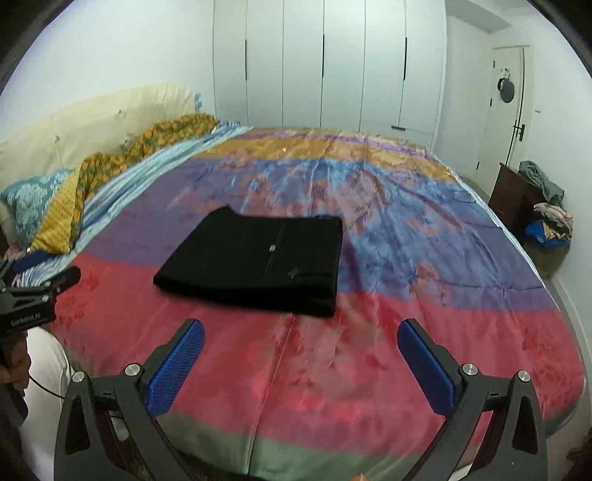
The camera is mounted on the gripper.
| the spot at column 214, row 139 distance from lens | 1214 millimeters |
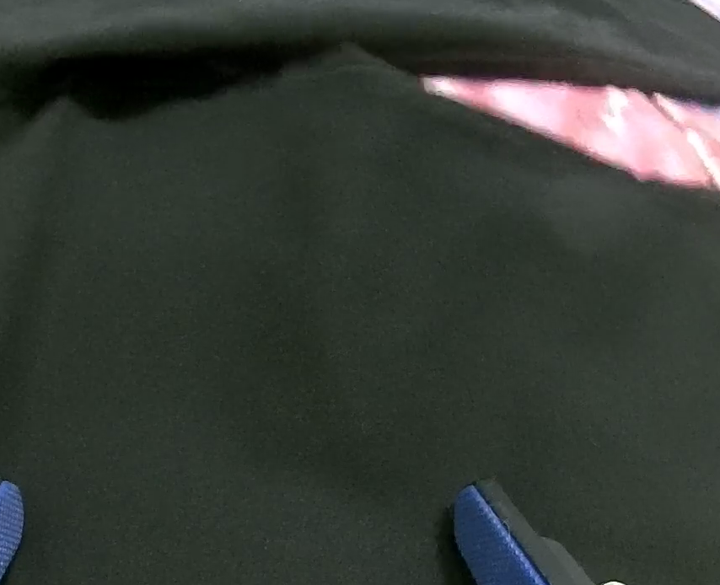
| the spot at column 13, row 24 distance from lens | 167 millimeters |
